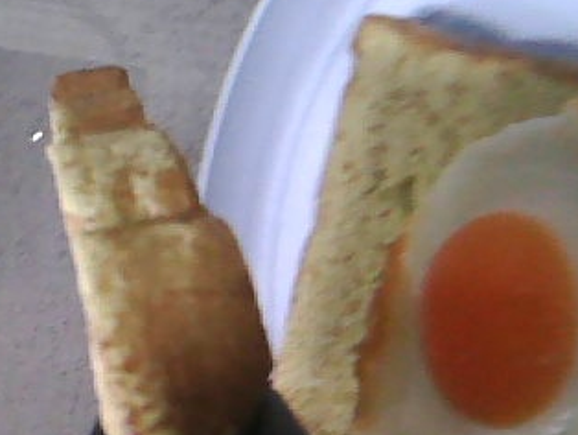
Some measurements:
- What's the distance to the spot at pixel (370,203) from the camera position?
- Around 22.5 cm.
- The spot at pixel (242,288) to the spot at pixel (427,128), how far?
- About 12.6 cm, straight-line.
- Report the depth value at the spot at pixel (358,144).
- That's 23.1 cm.
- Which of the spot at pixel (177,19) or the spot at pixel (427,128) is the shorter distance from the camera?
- The spot at pixel (427,128) is the nearer one.
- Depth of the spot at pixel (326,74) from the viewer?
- Estimated at 26.8 cm.
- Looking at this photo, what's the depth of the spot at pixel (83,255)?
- Close to 9.2 cm.
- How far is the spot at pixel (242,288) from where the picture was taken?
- Depth: 9.2 cm.
